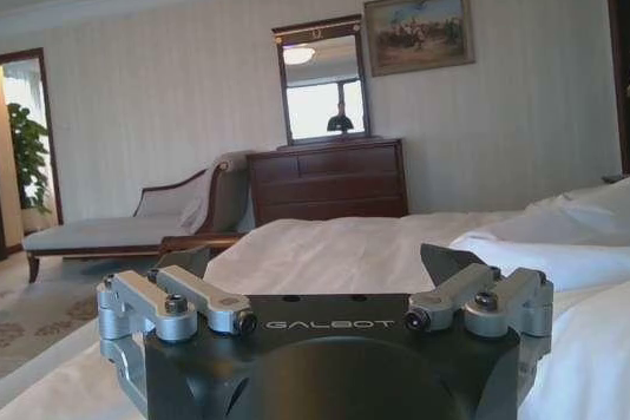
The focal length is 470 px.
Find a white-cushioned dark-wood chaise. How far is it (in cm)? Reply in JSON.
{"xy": [207, 203], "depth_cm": 332.2}
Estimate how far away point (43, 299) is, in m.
3.189
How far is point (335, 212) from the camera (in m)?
3.351
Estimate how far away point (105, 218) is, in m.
4.149
